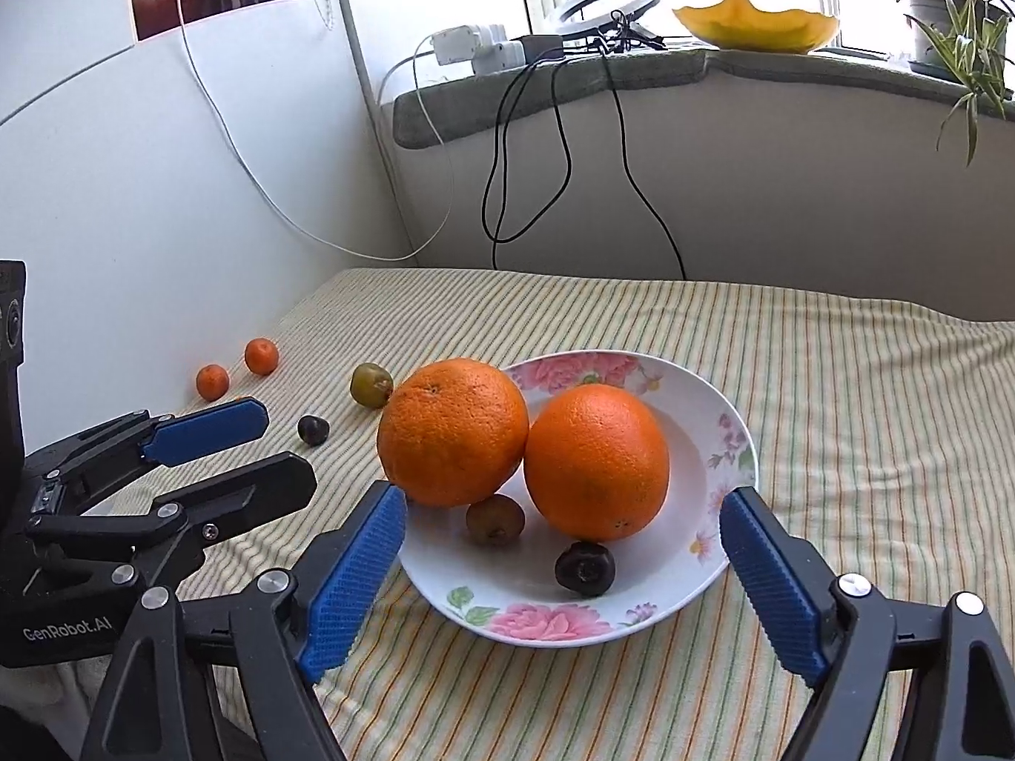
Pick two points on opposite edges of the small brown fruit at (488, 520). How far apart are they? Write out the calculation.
Physical span ~ 2.8 cm
Edges: (465, 520), (525, 520)
Apparent span = 525 - 465 = 60 px
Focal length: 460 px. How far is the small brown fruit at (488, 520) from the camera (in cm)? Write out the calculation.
Distance = focal length * physical span / apparent span = 460 * 2.8 / 60 = 21.5 cm
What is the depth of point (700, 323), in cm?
33.4
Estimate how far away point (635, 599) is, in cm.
16.2
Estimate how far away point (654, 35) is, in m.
0.483
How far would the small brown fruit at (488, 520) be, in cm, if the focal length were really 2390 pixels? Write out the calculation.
Distance = focal length * physical span / apparent span = 2390 * 2.8 / 60 = 111.5 cm
